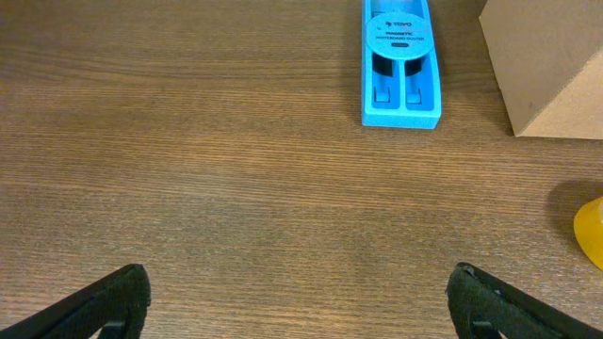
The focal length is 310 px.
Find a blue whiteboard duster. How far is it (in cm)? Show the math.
Location: (400, 72)
Endpoints: (362, 64), (437, 64)
Size in the image = 437 − 362 = 75 px
Physical size ≈ 5.5 cm
Depth = focal length × physical size ÷ size in the image = 310 × 5.5 ÷ 75 = 22.7 cm
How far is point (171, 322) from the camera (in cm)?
17.2
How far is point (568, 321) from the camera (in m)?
0.06
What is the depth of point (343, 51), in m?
0.27
